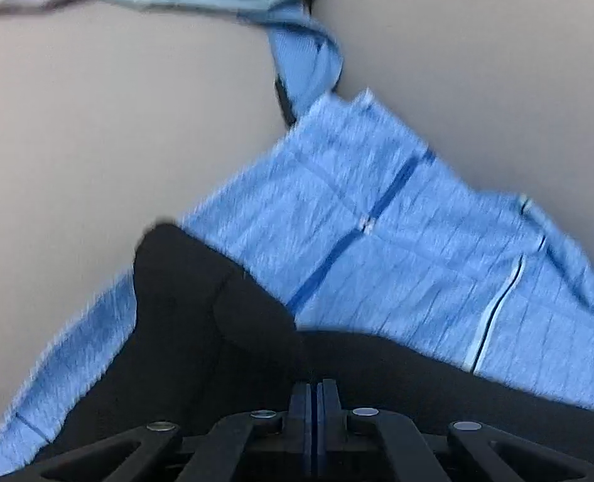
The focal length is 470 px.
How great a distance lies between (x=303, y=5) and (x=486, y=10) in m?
0.15

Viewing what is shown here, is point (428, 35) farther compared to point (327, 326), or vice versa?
point (428, 35)

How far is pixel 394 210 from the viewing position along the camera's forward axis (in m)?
0.29

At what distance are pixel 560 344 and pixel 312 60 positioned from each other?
10.02 inches

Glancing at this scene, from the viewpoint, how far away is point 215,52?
0.30m

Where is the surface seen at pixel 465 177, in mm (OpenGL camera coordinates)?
(115, 45, -306)

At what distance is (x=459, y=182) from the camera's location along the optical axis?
0.29m

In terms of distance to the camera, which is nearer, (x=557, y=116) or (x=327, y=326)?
(x=327, y=326)

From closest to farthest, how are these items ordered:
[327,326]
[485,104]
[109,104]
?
[327,326], [109,104], [485,104]

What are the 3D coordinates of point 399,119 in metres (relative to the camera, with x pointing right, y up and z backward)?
(0.073, 0.088, -0.325)

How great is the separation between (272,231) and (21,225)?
0.14 metres

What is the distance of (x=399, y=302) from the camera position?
9.38 inches

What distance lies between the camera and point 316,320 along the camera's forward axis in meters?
0.23

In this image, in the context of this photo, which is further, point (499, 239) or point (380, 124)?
point (380, 124)

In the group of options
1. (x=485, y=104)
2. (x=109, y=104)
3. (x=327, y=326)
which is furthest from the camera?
(x=485, y=104)

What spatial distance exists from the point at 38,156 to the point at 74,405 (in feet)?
0.43

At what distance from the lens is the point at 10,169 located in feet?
0.70

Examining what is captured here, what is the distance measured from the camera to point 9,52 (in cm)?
23.2

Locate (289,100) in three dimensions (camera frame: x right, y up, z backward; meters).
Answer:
(-0.006, 0.099, -0.319)

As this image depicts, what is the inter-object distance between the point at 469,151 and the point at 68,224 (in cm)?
25.3

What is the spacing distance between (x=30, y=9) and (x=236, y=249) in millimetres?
218

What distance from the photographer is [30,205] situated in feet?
0.71

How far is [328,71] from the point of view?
1.093 feet
